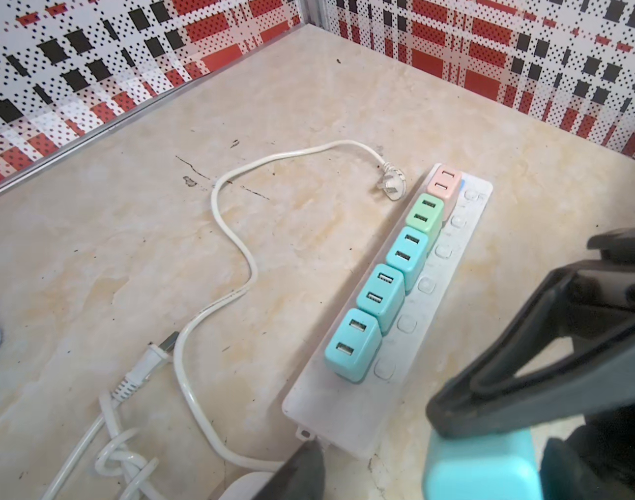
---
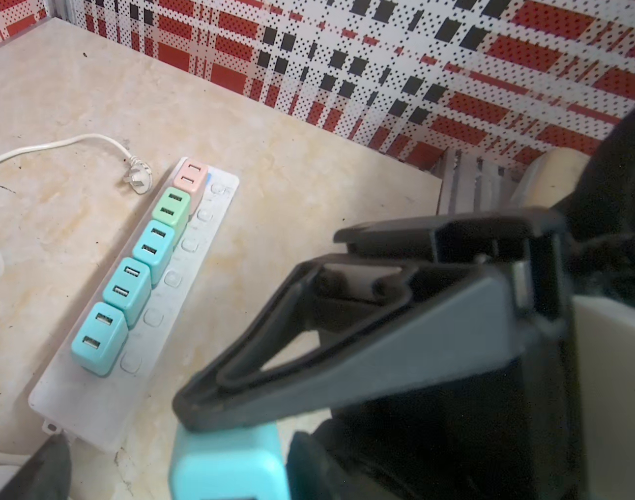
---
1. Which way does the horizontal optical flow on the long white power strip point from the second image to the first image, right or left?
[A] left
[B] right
[B] right
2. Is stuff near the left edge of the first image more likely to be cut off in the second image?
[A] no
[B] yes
[B] yes
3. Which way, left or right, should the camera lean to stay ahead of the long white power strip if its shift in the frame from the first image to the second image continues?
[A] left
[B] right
[A] left
